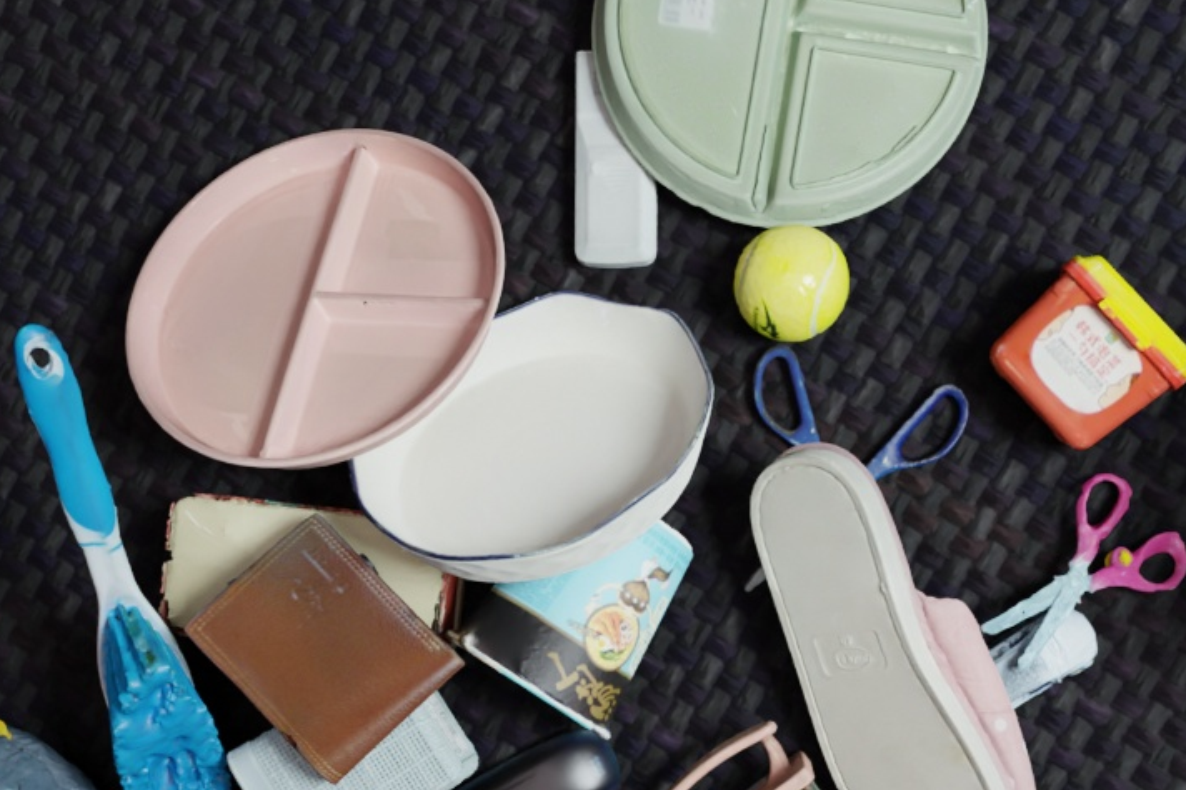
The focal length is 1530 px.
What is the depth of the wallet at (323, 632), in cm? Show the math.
Edges: (244, 569), (395, 729)
True size ≈ 12.1 cm
Apparent size = √((395 - 244)² + (729 - 569)²) = 220 px
Depth = focal length × true size / apparent size = 1530 × 12.1 / 220 = 84.2 cm
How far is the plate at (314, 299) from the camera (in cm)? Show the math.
Edges: (131, 299), (500, 299)
True size ≈ 21.2 cm
Apparent size = 500 - 131 = 369 px
Depth = focal length × true size / apparent size = 1530 × 21.2 / 369 = 87.9 cm
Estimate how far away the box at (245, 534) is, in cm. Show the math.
Edges: (161, 574), (458, 582)
True size ≈ 17.4 cm
Apparent size = √((458 - 161)² + (582 - 574)²) = 297 px
Depth = focal length × true size / apparent size = 1530 × 17.4 / 297 = 89.6 cm
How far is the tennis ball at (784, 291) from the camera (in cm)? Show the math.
Edges: (791, 225), (791, 343)
True size ≈ 6.7 cm
Apparent size = 343 - 225 = 118 px
Depth = focal length × true size / apparent size = 1530 × 6.7 / 118 = 86.9 cm
